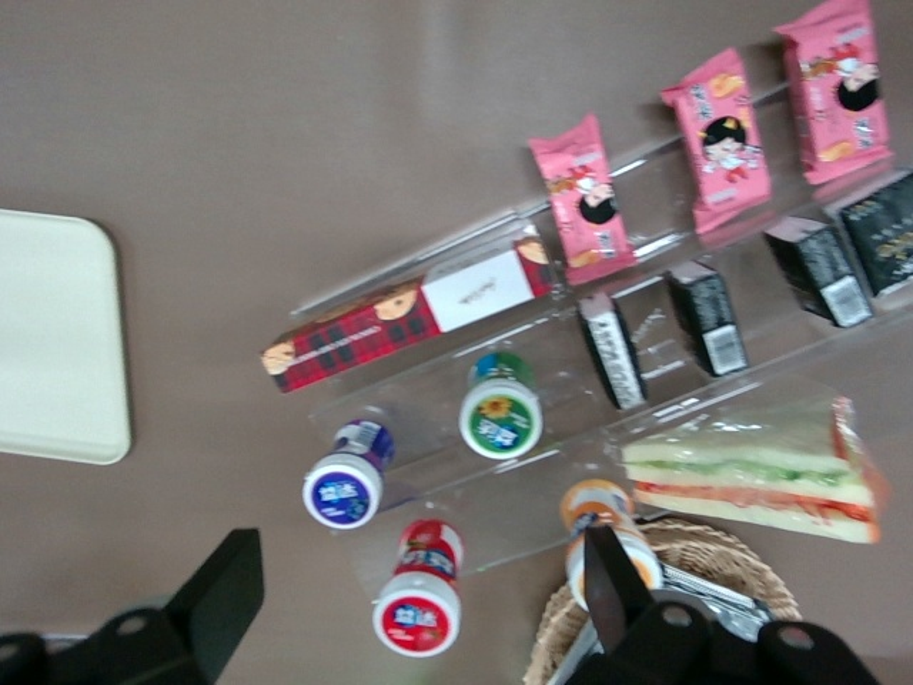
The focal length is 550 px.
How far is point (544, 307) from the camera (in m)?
0.497
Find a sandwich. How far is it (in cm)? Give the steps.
Location: (756, 471)
Edge pixels: (745, 522), (766, 402)
Apparent size = sqrt((766 - 745)**2 + (522 - 402)**2) = 122 px
Actual size ~ 7.6 cm
Distance from the camera = focal length * actual size / apparent size = 550 * 7.6 / 122 = 34.3 cm
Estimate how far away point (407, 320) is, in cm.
42.2
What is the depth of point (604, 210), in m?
0.433
